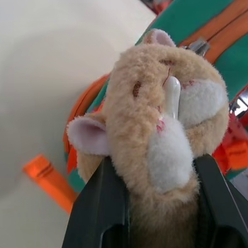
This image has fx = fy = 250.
Question: Distance from the tan plush hamster located at <154, 125> to pixel <144, 82>?
Answer: 1.6 cm

Question: How far off is the tan plush hamster located at <154, 125> from whoever took this picture?
A. 3.4 cm
B. 14.6 cm
C. 7.0 cm
D. 1.6 cm
Answer: C

Question: At what distance from the camera does pixel <187, 71> appear?
A. 8.6 cm
B. 28.8 cm
C. 15.7 cm
Answer: A

Question: distance camera pixel <17, 95>
A. 23.4 cm
B. 16.4 cm
Answer: A

Question: Less than 4.7 cm from the camera: is that where pixel <136, 203> is?
A. Yes
B. No
Answer: B

Question: Pixel <176, 94> is it farther from camera than pixel <0, 105>?
A. Yes
B. No
Answer: B

